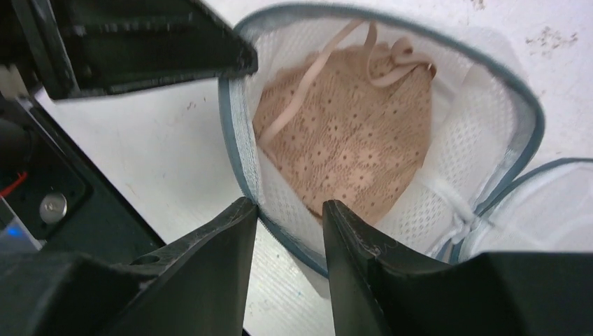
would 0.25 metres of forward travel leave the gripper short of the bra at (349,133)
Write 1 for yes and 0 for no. 0
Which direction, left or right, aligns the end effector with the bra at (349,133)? right
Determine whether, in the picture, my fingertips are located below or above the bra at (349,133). below
